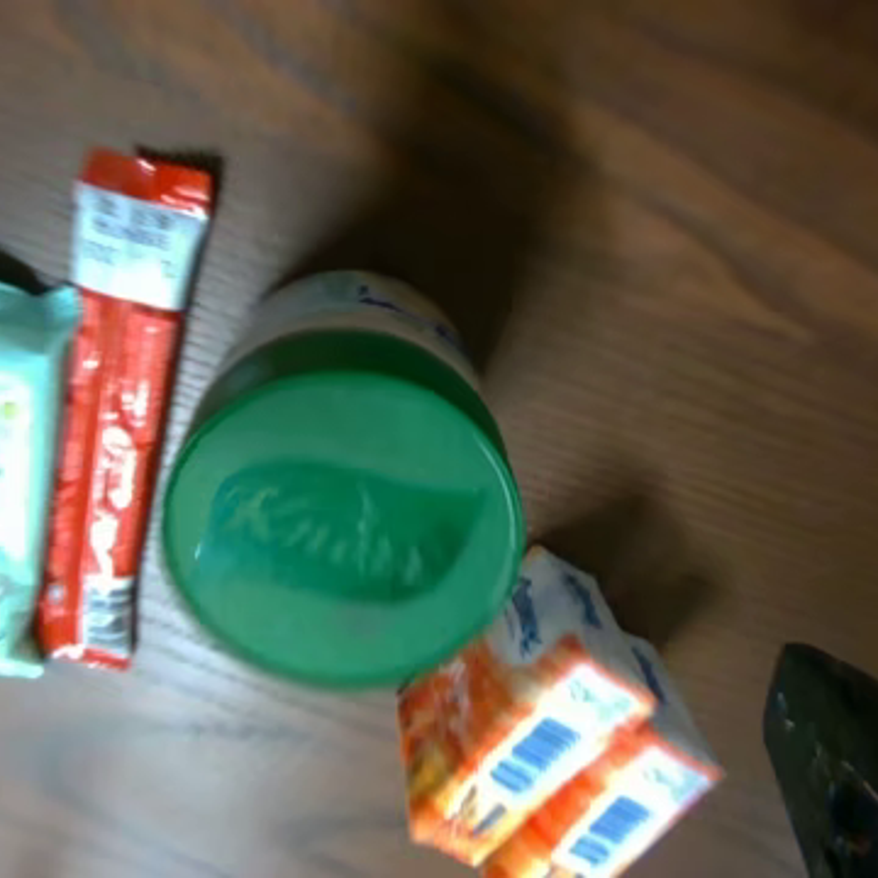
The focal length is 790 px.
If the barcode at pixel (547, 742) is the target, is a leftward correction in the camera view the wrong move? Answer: yes
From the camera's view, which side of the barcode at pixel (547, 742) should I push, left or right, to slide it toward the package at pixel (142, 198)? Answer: right
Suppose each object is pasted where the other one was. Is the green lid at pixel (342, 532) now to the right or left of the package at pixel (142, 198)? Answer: left
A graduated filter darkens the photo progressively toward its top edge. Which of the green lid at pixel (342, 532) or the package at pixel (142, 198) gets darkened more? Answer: the package
